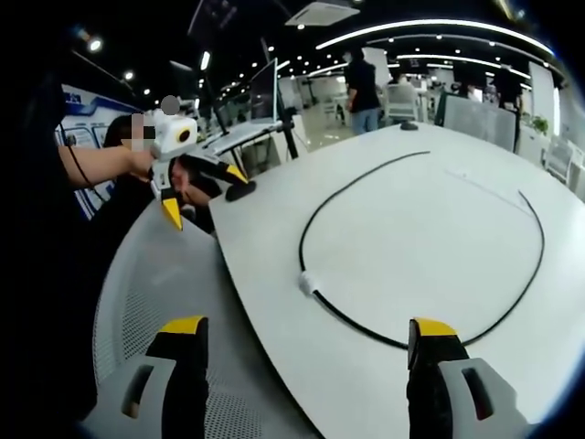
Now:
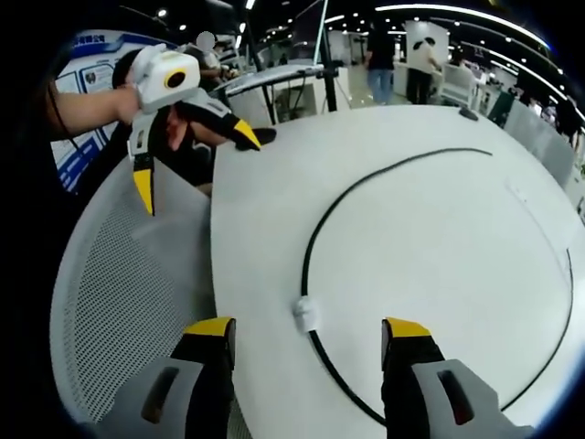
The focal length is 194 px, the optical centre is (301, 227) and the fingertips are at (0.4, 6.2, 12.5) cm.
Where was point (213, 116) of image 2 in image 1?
[210, 164]
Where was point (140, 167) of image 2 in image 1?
[167, 197]
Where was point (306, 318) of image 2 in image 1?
[309, 284]
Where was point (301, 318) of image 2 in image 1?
[306, 286]
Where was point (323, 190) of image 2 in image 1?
[300, 212]
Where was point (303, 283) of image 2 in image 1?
[300, 264]
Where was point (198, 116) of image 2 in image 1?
[198, 165]
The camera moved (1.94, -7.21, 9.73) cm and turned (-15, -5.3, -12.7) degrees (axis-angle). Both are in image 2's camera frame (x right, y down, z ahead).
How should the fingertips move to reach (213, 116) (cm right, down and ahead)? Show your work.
Match in image 1: (210, 164)
Lens distortion: too large to triangulate
Estimated depth: about 20.4 cm
Right of the camera: about -11.5 cm
Down from the camera: about -14.5 cm
Offset = (right, down, depth) - fingertips = (-11.5, -14.5, 20.4) - (0.4, 6.2, 12.5) = (-11.9, -20.7, 7.9) cm
Would the fingertips close on that exact spot? no
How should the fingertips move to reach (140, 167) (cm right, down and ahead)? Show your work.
Match in image 1: (167, 197)
Lens distortion: too large to triangulate
Estimated depth: about 14.1 cm
Right of the camera: about -16.7 cm
Down from the camera: about -6.2 cm
Offset = (right, down, depth) - fingertips = (-16.7, -6.2, 14.1) - (0.4, 6.2, 12.5) = (-17.1, -12.4, 1.6) cm
Would the fingertips close on that exact spot? no
